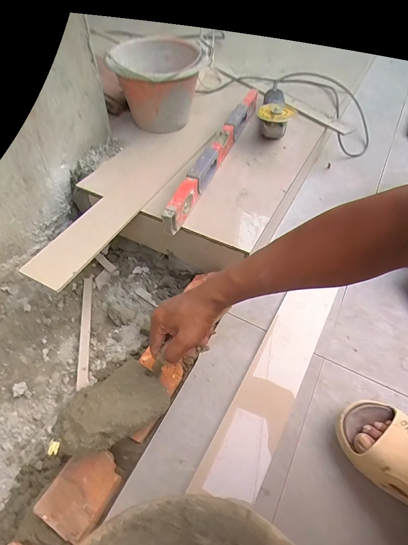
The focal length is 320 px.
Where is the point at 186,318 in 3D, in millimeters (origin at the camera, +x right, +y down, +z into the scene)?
(-22, 57, 400)

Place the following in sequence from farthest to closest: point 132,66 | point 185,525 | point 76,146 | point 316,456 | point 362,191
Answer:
point 362,191 > point 132,66 > point 76,146 > point 316,456 > point 185,525

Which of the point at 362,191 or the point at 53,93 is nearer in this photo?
the point at 53,93

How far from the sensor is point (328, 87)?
3.242 feet

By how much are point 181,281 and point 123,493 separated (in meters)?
0.42

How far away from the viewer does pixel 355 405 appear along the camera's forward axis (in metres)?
0.49

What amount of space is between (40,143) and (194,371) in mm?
557

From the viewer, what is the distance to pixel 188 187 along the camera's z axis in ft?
2.08

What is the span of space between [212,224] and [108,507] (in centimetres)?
49.1

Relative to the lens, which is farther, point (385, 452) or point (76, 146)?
point (76, 146)

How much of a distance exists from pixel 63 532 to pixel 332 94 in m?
1.22

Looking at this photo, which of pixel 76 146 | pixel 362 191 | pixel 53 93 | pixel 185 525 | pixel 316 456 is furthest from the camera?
pixel 362 191

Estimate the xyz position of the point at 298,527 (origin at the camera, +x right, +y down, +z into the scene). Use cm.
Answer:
(12.9, 34.9, 43.3)

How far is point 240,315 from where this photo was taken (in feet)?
2.05

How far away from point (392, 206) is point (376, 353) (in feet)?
1.25

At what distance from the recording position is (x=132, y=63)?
0.84 m

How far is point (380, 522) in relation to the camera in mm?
439

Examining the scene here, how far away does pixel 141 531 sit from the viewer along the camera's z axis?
0.32 meters

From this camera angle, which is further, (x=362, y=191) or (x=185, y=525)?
(x=362, y=191)

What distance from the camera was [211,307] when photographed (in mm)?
397

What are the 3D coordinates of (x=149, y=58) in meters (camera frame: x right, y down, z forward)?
(-0.140, -0.550, 0.823)

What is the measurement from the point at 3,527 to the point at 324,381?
1.738 ft

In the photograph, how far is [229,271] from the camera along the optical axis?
39.7 centimetres
